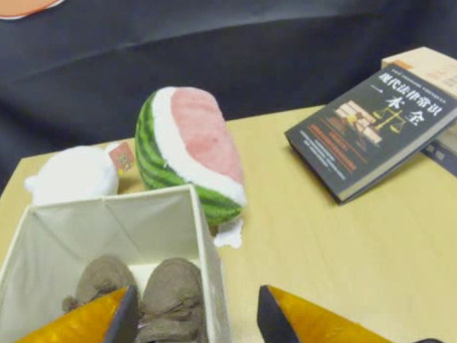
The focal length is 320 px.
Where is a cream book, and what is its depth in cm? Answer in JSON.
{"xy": [450, 70], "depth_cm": 47.5}
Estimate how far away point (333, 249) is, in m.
0.380
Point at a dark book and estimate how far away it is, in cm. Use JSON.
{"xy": [389, 115], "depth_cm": 45.8}
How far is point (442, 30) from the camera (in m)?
0.680
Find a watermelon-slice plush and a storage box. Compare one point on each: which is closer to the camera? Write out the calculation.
Watermelon-slice plush: at (185, 150), depth ≈ 43.2 cm
Storage box: at (138, 227), depth ≈ 34.7 cm
Compare the depths: 34.7 < 43.2
Closer to the camera: storage box
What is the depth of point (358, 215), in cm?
41.8
